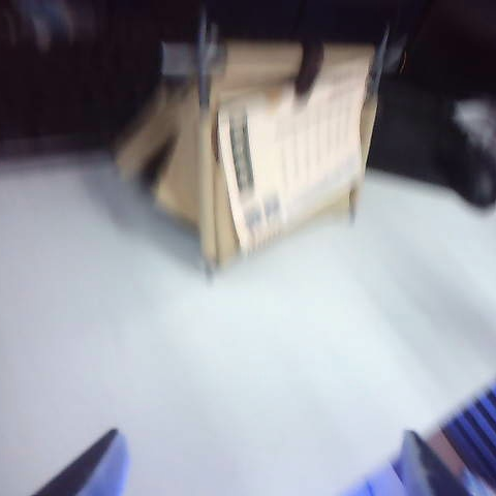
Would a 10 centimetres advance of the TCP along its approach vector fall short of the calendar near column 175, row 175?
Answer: Yes.
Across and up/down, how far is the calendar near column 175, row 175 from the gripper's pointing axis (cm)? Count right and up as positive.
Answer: (-8.4, -3.2)
